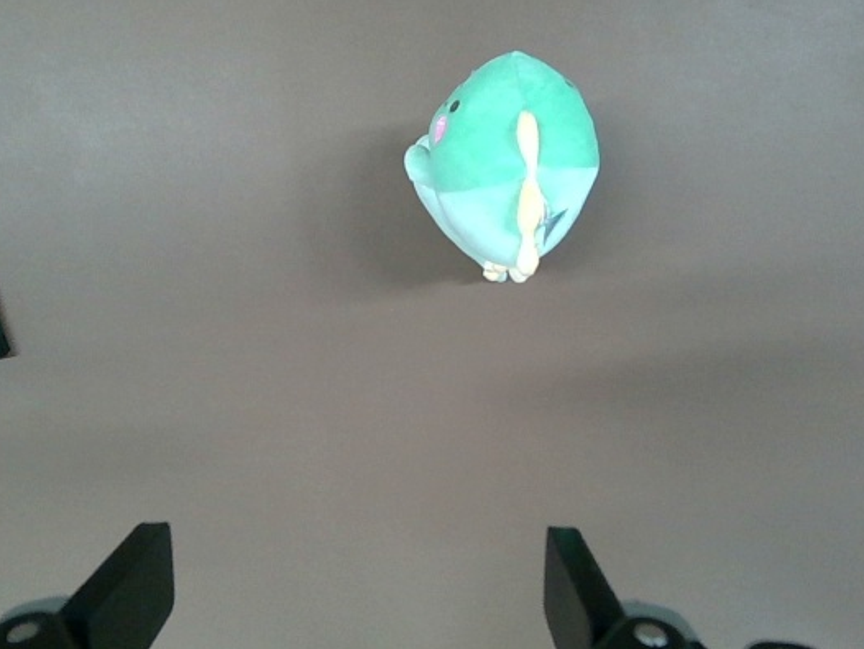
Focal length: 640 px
Distance from the fingertips to the plush toy: 10.0 in.
